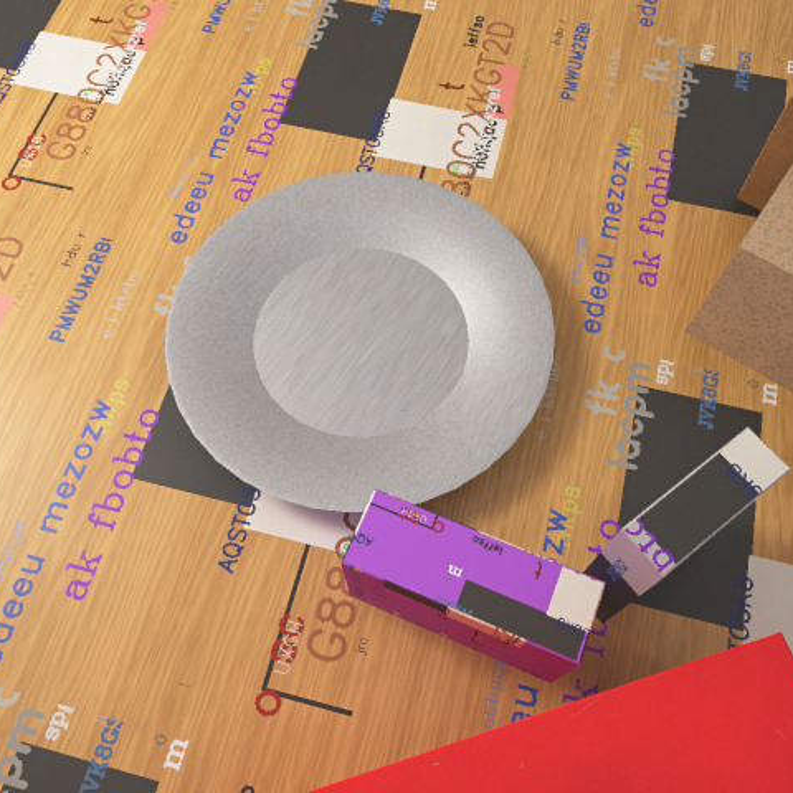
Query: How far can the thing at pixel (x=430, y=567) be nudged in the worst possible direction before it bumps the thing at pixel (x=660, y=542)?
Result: around 0.7 cm
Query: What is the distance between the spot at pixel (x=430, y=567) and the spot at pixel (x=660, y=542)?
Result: around 8.8 cm
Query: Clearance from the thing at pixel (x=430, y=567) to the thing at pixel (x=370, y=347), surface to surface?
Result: around 0.5 cm
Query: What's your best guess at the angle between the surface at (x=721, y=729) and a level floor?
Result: around 0°
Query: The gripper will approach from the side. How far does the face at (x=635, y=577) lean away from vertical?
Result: around 0°
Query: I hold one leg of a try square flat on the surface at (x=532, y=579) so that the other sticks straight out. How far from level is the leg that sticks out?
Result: around 90°
